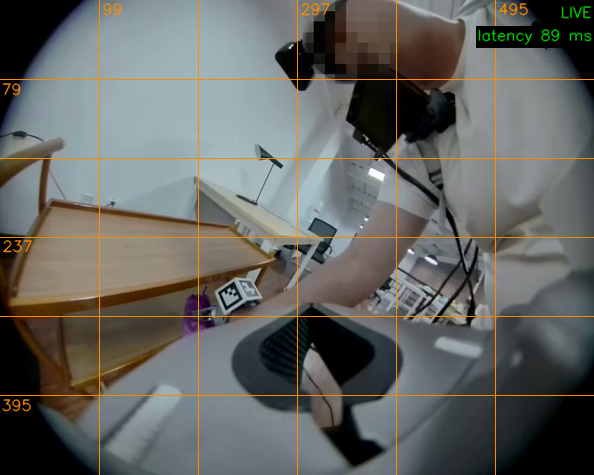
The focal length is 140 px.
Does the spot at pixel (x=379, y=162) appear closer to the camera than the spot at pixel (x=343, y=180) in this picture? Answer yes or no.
Yes
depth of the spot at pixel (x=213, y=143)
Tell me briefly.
Looks like 2.9 feet.
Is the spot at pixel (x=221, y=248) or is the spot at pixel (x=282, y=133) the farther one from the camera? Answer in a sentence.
It would be the spot at pixel (x=282, y=133).
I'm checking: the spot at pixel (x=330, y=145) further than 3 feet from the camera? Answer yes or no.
Yes
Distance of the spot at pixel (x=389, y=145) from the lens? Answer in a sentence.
I'd estimate 0.5 feet.
